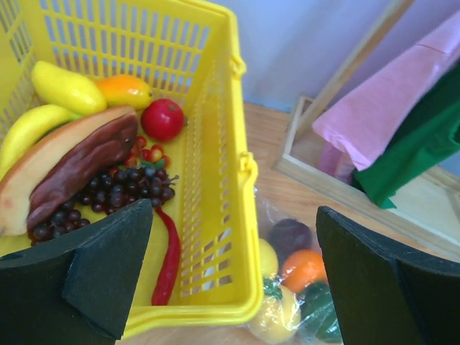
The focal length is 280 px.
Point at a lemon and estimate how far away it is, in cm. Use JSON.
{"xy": [269, 260], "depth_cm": 42.7}
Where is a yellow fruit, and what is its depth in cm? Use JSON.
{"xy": [60, 86], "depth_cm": 41.8}
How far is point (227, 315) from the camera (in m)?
0.203
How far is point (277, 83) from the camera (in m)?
0.692
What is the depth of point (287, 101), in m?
0.739
